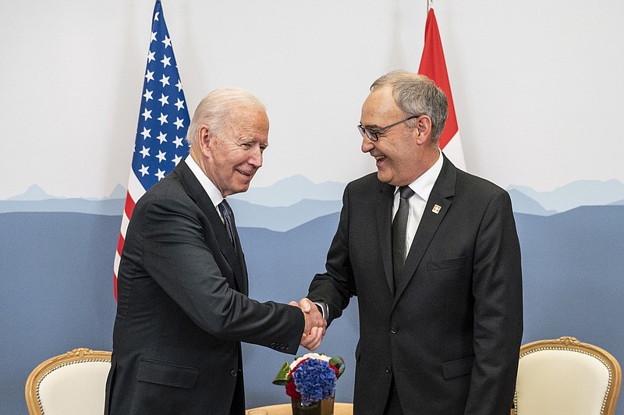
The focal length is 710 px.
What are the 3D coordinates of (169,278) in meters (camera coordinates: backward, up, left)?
(-2.08, -0.21, 0.42)

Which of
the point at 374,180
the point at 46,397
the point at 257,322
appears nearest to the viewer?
the point at 257,322

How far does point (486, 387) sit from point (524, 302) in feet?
5.99

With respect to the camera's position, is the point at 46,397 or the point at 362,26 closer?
the point at 46,397

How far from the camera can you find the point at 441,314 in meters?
2.23

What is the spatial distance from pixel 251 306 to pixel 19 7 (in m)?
2.57

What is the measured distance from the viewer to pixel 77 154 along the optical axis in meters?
3.86

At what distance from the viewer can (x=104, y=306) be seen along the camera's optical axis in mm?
3900

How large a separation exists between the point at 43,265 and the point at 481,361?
103 inches

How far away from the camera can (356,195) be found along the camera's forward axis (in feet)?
8.43

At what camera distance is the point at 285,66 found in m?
3.87

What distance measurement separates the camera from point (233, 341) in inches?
87.7

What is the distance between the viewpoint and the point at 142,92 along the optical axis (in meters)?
3.76

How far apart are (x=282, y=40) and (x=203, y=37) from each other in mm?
433

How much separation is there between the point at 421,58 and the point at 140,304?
7.24 feet

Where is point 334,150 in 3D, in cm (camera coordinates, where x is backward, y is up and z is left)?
(-388, 31, -12)

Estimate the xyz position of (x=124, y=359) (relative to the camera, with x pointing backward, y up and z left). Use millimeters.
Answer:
(-2125, -455, 563)

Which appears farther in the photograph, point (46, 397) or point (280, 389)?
point (280, 389)

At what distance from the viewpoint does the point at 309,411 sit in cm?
290

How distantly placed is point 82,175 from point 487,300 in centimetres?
251

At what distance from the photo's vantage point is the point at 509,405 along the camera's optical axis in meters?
2.24

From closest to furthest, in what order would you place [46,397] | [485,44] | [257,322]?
[257,322]
[46,397]
[485,44]
